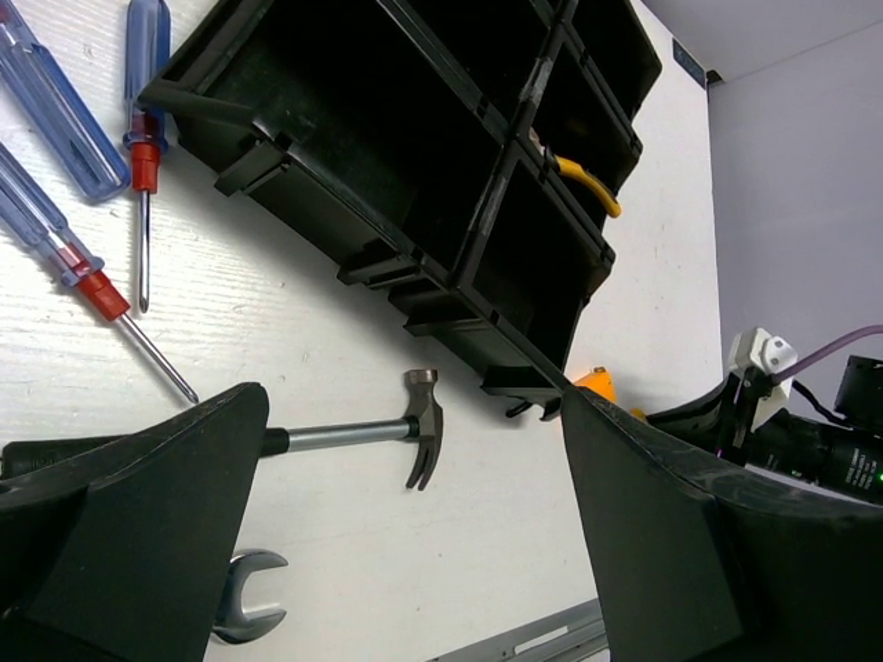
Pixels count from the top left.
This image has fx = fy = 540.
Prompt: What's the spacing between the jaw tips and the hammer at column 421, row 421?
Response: 22.1 cm

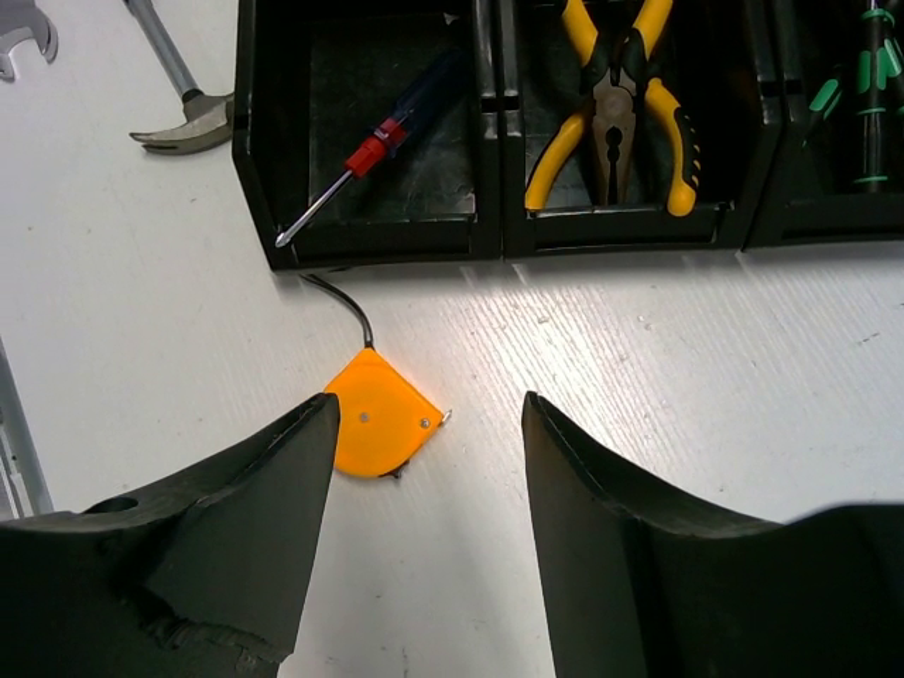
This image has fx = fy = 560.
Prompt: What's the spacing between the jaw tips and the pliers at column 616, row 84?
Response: 21.6 cm

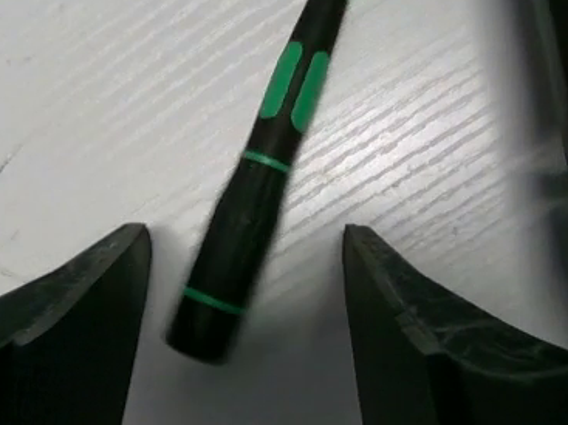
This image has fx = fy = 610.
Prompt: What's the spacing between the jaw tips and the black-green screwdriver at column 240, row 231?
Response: 0.4 cm

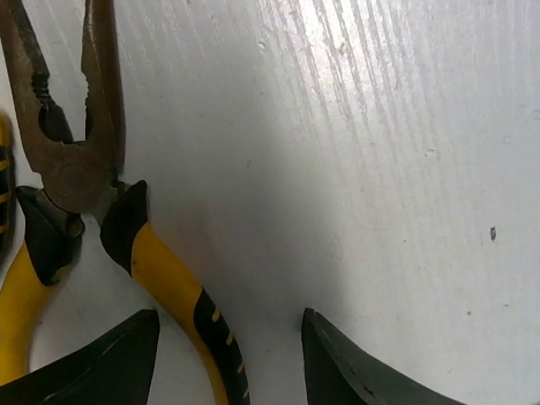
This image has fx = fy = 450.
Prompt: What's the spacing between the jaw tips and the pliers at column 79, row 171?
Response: 6.5 cm

